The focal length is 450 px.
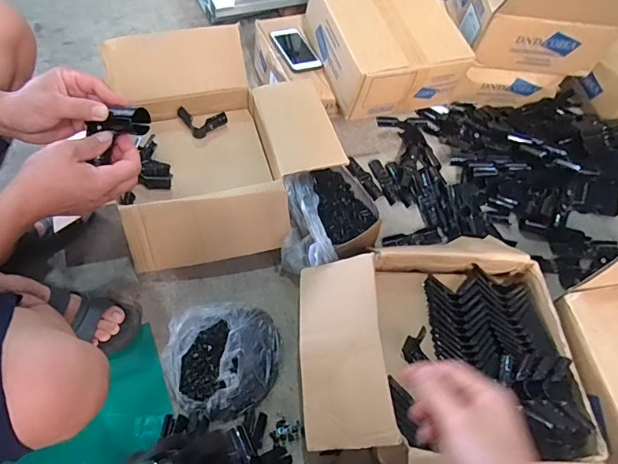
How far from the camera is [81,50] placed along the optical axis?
1.212 meters

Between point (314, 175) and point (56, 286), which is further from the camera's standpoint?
point (314, 175)

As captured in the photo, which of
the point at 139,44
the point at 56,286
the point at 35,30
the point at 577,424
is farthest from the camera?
the point at 35,30

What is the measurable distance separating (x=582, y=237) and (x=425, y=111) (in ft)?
1.521

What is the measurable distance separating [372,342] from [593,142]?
733mm

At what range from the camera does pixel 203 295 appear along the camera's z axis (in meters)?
0.850

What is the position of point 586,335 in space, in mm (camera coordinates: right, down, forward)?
(420, 158, 727)

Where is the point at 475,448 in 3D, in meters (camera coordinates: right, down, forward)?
(0.120, 0.157, 0.339)

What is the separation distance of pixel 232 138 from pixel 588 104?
92.8 centimetres

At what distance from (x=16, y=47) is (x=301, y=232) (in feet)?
1.801

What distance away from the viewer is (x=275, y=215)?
82.6 cm

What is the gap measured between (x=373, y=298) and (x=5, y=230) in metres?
0.513

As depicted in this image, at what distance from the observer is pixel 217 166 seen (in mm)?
934

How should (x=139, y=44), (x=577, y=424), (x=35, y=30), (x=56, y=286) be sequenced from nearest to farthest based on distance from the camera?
(x=577, y=424)
(x=56, y=286)
(x=139, y=44)
(x=35, y=30)

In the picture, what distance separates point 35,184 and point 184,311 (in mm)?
369

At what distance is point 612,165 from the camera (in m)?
1.043

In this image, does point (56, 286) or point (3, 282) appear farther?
point (56, 286)

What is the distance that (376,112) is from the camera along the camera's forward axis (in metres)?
1.026

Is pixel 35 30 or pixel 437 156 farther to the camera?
pixel 35 30

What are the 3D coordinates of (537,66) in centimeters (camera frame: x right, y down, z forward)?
(53.4, -38.9, 111.4)

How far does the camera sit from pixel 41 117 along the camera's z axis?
0.506 metres

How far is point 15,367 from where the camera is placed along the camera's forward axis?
37.3cm

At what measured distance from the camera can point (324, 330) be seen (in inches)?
28.61
